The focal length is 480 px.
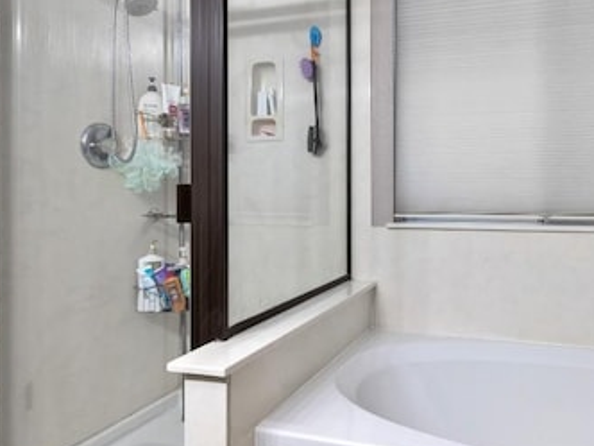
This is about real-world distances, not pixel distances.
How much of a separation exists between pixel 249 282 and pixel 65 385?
3.05ft

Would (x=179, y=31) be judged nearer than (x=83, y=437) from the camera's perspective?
Yes

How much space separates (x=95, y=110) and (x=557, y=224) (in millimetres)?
1716

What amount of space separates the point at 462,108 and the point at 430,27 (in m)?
0.36

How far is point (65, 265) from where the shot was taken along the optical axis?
1932 mm

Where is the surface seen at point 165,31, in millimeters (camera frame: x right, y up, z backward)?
(-378, 582, -1532)

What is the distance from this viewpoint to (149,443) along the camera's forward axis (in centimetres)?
184

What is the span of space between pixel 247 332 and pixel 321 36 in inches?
43.3

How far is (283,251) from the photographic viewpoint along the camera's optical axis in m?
1.62

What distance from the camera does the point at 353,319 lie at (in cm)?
185

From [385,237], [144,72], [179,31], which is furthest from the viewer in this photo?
[385,237]

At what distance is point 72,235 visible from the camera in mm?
1936

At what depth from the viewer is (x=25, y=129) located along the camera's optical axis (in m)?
1.83

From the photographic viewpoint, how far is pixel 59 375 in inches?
76.6

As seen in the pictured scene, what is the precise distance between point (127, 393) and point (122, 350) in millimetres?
155

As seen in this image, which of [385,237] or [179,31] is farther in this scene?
[385,237]

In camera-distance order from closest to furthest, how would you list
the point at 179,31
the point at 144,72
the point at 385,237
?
the point at 179,31, the point at 144,72, the point at 385,237

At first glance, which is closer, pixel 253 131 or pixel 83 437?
pixel 253 131

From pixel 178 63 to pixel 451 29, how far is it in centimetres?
107

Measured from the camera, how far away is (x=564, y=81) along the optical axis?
1.63m

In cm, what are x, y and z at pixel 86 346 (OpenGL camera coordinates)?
(-73, -44, -198)

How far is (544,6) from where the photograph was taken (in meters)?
1.65

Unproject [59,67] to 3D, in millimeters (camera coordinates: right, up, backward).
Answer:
(-791, 546, -1836)
